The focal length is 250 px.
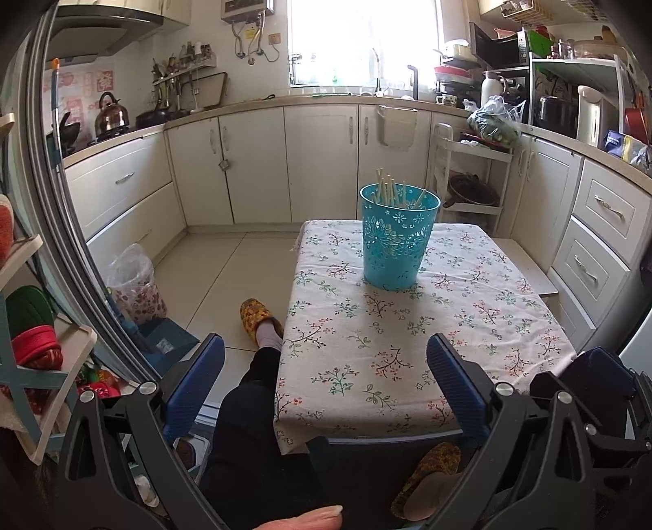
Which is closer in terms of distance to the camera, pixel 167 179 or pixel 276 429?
pixel 276 429

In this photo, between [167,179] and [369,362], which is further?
[167,179]

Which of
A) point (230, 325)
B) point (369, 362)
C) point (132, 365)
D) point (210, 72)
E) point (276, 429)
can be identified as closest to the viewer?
point (276, 429)

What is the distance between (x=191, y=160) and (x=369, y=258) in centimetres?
131.4

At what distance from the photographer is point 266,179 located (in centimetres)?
129.0

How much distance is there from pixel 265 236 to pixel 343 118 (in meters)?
0.808

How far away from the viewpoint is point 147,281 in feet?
2.632

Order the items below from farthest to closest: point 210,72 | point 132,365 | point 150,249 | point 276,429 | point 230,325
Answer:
point 210,72, point 150,249, point 230,325, point 132,365, point 276,429

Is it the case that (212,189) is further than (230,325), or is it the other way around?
(212,189)

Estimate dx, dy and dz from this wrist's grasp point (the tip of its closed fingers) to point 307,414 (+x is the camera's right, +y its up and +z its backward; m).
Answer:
(-0.019, -0.136, -0.119)

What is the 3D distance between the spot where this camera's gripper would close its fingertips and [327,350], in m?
0.214

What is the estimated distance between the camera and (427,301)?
0.404 m

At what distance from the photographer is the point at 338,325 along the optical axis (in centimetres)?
36.7

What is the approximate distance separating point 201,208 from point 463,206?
1463 millimetres

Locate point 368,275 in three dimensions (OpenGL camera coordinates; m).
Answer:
(0.080, -0.019, -0.448)

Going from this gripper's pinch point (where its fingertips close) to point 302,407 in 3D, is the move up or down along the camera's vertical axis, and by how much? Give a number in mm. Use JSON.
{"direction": "down", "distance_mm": 129}

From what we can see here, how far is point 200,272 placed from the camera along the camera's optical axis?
1.198 metres

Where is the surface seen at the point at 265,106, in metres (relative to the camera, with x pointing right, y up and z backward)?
(-0.291, 0.798, -1.054)

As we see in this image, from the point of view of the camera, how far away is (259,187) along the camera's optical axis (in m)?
1.323

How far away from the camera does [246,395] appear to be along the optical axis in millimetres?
326

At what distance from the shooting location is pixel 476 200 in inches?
40.20

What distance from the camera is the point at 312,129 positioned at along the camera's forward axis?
1.116 m

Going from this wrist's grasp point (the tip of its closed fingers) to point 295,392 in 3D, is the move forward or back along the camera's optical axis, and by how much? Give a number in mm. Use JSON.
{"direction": "forward", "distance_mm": 142}

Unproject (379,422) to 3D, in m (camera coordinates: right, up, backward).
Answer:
(0.064, -0.180, -0.243)

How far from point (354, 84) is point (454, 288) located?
1.607m

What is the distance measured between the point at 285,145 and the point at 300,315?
3.486 ft

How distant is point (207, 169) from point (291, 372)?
1.339 meters
